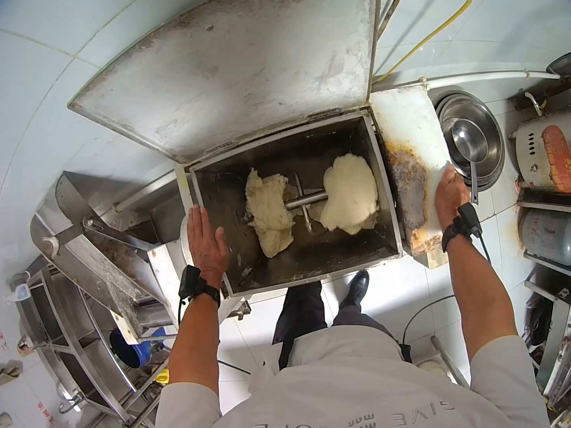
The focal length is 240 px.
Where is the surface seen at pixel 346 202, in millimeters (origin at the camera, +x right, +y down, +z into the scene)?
(147, -28, 565)

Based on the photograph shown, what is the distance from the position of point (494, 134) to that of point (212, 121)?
3.105 ft

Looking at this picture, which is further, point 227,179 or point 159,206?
point 159,206

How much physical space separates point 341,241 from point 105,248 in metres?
0.663

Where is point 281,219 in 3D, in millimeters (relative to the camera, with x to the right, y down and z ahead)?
(-11, 16, 693)

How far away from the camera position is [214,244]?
0.495 metres

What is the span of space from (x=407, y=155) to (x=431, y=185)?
0.083 metres

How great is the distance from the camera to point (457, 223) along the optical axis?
0.359m

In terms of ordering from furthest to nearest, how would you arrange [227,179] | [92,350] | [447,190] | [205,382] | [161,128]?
[92,350] > [227,179] > [447,190] > [161,128] > [205,382]

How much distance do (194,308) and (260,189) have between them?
0.405 m

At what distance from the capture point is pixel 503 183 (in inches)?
43.27

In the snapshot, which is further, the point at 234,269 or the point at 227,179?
the point at 227,179

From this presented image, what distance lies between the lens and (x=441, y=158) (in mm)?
429

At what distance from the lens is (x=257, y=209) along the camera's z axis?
707mm

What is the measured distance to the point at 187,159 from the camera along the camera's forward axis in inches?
19.71

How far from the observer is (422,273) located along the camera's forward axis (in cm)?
121.9

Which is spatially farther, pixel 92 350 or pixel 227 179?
pixel 92 350

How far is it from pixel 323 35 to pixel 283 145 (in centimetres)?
48.2

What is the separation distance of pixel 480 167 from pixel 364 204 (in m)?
0.481

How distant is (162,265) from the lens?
54.1 cm

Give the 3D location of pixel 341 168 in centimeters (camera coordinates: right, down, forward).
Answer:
(13.7, -11.2, 57.7)

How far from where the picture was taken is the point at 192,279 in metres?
0.429

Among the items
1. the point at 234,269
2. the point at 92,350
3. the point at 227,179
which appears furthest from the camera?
the point at 92,350
